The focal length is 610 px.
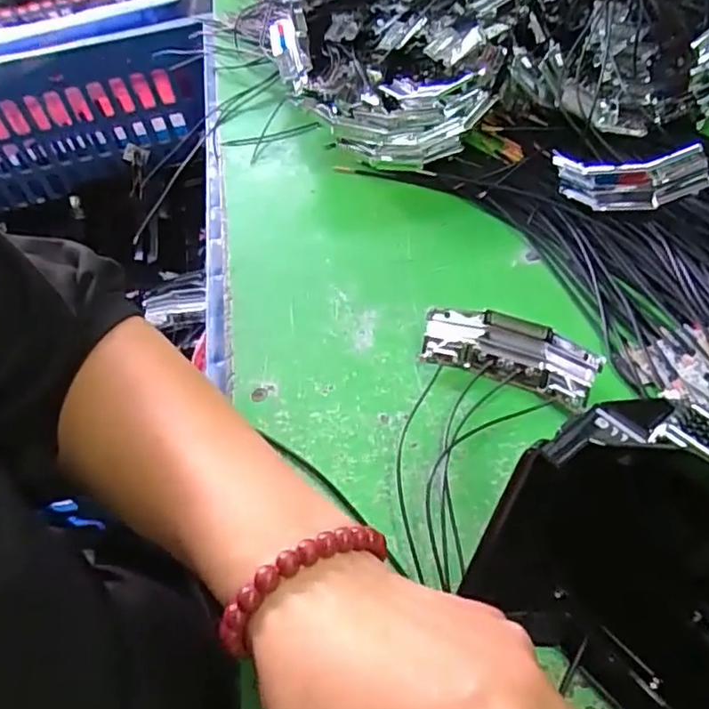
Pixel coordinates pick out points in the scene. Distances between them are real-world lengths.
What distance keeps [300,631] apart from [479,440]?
16.8cm

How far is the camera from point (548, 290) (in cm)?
39.5

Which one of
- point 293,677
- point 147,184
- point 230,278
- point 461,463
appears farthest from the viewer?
point 147,184

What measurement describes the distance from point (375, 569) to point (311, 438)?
14.0 centimetres

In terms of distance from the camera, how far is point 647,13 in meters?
0.396

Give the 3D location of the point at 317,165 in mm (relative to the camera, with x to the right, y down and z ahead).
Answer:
(-31, -158, 497)

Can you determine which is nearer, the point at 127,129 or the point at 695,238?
the point at 695,238

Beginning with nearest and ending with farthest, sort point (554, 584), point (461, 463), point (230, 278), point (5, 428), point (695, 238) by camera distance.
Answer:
1. point (5, 428)
2. point (554, 584)
3. point (461, 463)
4. point (695, 238)
5. point (230, 278)

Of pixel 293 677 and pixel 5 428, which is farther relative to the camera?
pixel 5 428

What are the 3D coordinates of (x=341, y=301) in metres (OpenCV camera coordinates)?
(-0.009, -0.037, 0.412)

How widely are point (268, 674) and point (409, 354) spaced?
0.213m

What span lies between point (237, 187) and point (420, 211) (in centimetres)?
15.6

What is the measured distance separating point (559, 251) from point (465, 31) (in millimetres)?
191

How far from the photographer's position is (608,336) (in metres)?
0.363

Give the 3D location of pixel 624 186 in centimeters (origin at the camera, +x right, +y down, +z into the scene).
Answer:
(17.7, -11.0, 38.4)

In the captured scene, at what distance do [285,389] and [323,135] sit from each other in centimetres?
24.8

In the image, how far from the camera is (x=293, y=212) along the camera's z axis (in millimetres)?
469

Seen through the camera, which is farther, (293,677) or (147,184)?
(147,184)

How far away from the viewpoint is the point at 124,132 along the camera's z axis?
938 mm

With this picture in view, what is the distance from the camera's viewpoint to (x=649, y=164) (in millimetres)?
361

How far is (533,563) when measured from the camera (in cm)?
28.2

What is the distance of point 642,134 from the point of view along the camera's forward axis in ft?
1.425

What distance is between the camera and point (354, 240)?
1.460 feet
